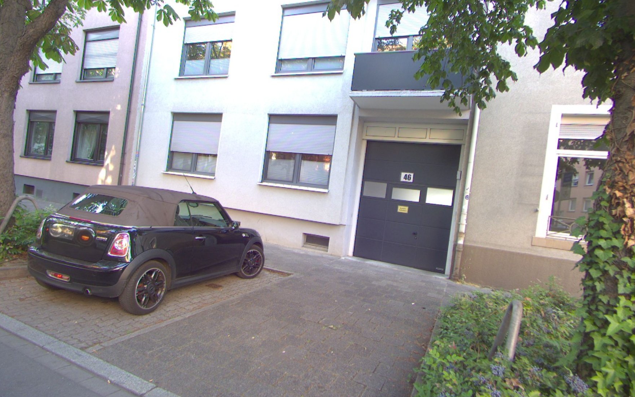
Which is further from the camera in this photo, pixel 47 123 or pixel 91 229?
pixel 47 123

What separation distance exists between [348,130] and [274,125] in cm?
225

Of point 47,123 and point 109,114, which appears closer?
point 109,114

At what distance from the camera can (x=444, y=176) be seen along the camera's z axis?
8876 mm

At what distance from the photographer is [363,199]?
961 cm

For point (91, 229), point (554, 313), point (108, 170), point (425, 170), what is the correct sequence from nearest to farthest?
point (91, 229)
point (554, 313)
point (425, 170)
point (108, 170)

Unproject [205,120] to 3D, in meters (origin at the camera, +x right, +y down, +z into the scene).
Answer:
(-3.49, -2.36, 11.13)

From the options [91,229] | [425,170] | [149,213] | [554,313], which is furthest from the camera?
[425,170]

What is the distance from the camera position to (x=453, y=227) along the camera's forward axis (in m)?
8.59

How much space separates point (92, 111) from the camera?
13188 mm

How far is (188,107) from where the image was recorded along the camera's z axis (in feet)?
37.1

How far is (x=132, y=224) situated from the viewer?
160 inches

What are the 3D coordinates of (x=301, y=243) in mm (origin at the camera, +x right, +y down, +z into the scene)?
(-423, 1176, 9665)

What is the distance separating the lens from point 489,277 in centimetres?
769

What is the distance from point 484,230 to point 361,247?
3045mm

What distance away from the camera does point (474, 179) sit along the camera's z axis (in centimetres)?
800

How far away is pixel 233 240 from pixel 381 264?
4491 mm

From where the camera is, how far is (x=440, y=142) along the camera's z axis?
346 inches

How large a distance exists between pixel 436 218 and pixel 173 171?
820cm

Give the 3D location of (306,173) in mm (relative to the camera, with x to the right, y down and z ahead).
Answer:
(-303, -654, 9770)

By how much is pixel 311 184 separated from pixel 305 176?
0.32 meters

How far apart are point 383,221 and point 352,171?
1501 mm

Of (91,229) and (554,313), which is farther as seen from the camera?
(554,313)
